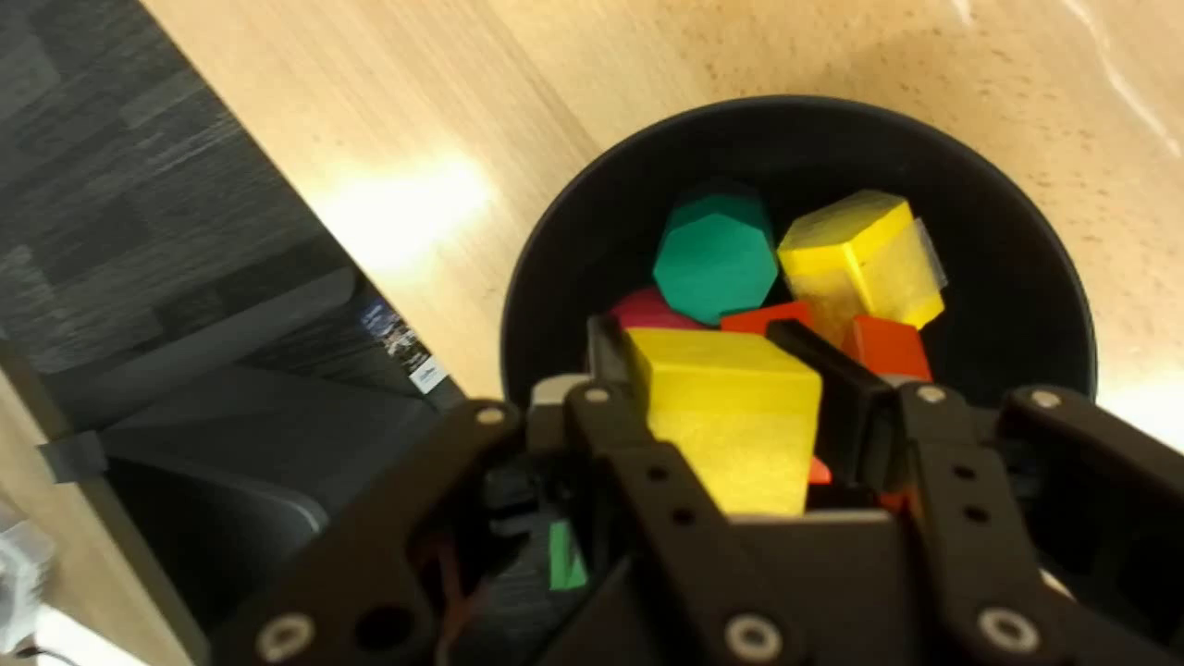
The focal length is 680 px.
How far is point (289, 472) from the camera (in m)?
1.133
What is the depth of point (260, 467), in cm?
114.2
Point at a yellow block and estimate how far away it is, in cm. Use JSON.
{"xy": [732, 426], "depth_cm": 14.4}
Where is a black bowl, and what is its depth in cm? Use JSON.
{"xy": [805, 114], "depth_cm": 18.0}
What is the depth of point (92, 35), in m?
1.394
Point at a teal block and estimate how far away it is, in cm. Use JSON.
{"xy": [717, 268], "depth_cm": 22.4}
